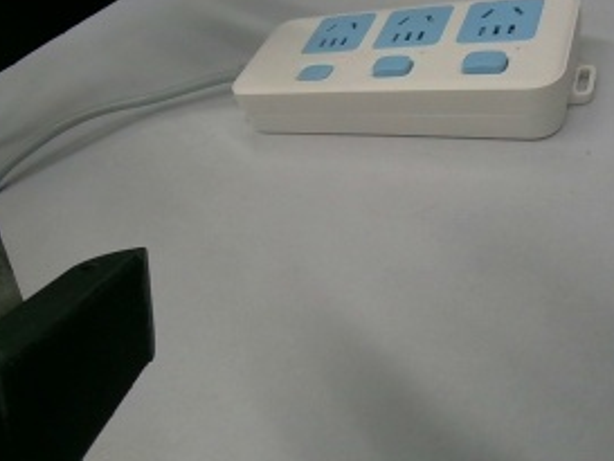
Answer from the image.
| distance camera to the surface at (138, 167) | 30.2 cm |
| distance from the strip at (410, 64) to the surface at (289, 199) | 8.4 cm |
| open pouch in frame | Nope |
